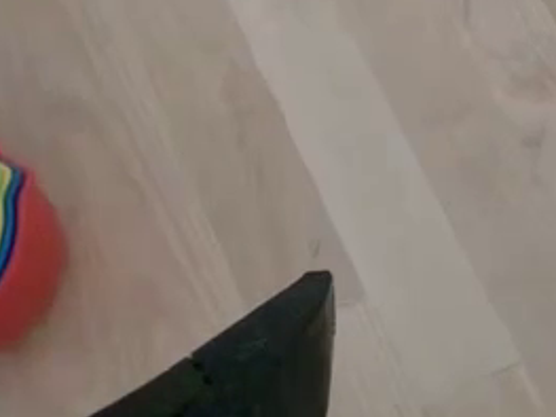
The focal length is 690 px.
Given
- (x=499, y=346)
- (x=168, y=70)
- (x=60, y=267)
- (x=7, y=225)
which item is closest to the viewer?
(x=7, y=225)

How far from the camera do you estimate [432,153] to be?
1.001 ft

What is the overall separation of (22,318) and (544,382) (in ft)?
0.680

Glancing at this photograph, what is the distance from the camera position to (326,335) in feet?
0.323

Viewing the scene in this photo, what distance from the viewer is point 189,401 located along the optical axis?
0.068 meters

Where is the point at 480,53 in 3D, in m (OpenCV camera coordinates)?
(0.097, -0.074, 0.316)

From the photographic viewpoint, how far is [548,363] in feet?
0.907

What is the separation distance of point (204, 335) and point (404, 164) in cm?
11.3

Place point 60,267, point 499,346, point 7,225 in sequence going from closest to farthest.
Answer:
point 7,225 → point 499,346 → point 60,267

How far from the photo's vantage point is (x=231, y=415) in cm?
6.5

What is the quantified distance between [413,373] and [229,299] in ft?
0.270

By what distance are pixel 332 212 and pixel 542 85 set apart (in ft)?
0.383

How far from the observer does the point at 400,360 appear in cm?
28.3

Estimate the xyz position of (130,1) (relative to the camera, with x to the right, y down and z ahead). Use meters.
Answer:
(-0.069, -0.099, 0.339)

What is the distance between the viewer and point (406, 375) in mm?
281

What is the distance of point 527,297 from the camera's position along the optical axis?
28.4cm

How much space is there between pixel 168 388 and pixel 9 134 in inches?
11.01

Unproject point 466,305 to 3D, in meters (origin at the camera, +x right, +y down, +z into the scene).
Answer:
(0.080, 0.041, 0.286)

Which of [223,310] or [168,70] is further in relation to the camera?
[168,70]

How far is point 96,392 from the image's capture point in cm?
29.1

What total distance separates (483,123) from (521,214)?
0.151ft

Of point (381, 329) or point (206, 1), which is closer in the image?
point (381, 329)

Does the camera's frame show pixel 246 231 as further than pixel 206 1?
No
